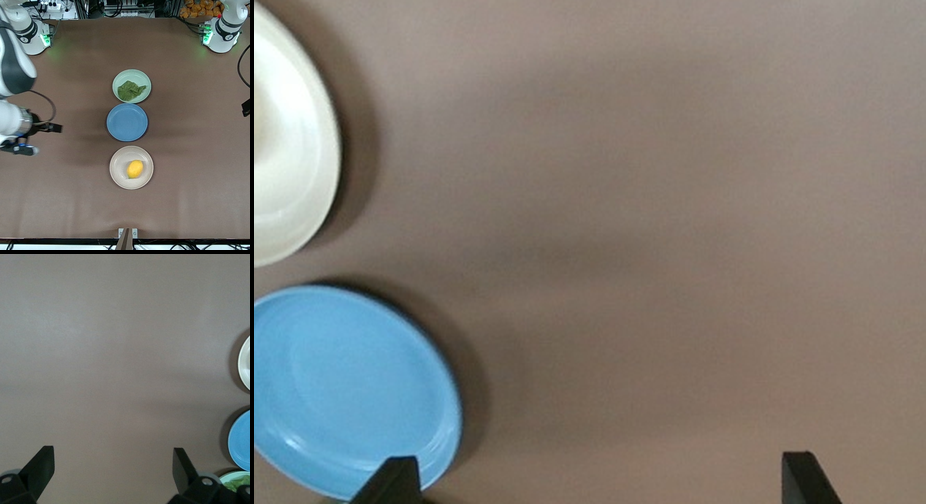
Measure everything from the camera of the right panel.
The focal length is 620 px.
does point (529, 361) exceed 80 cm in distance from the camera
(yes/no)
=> No.
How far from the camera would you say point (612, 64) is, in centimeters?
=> 39.1 cm.
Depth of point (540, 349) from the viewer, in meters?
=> 0.480 m.
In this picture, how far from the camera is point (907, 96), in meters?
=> 0.358 m.
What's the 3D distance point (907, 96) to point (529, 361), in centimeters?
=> 32.9 cm.
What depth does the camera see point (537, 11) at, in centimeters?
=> 38.9 cm.
